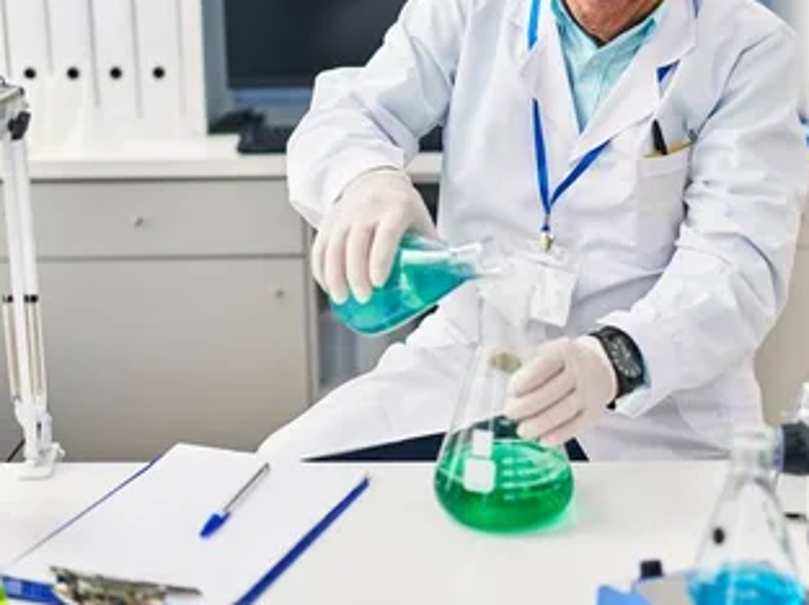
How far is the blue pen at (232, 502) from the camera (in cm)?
120.7
